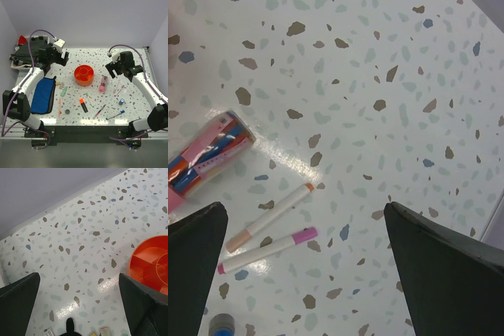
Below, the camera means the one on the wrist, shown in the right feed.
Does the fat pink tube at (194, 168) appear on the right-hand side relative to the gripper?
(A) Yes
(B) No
B

